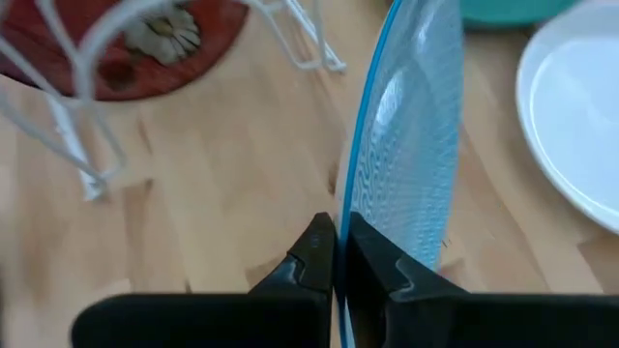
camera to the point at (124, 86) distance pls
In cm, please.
27.8
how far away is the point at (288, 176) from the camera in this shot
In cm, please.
28.0
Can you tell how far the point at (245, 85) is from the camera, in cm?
30.3
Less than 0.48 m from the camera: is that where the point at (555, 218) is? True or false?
true
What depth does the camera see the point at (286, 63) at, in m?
0.309
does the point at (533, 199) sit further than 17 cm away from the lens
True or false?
true
